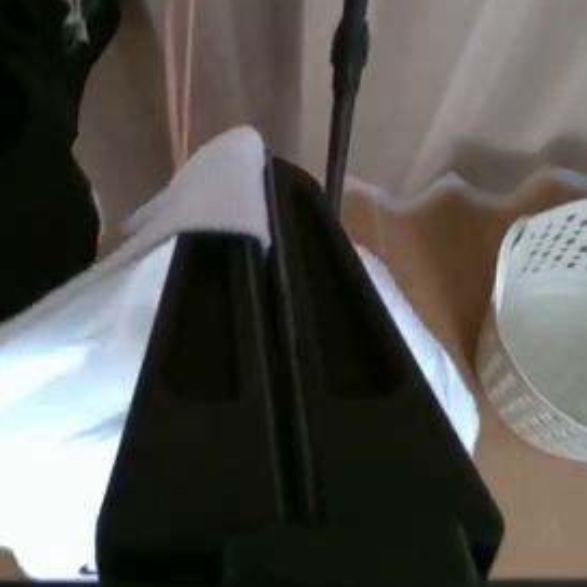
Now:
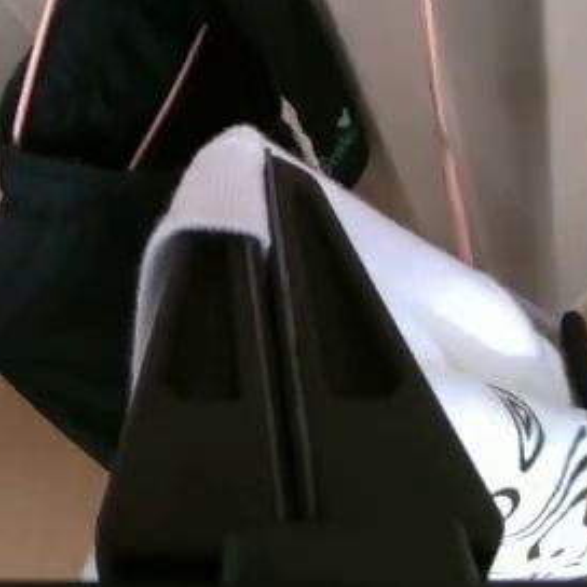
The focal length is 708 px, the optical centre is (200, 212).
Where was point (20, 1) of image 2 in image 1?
out of view
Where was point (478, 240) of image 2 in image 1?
[239, 132]
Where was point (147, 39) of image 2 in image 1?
out of view
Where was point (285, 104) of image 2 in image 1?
out of view
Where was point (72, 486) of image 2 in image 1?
out of view
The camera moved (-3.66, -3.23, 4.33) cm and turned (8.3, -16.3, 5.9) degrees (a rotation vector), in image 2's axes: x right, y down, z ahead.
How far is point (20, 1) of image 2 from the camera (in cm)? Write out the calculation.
Match in image 1: out of view, so can't triangulate
Depth by eye ≈ 71.5 cm
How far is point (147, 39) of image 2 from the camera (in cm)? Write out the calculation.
Match in image 1: out of view, so can't triangulate
Depth by eye ≈ 52.8 cm
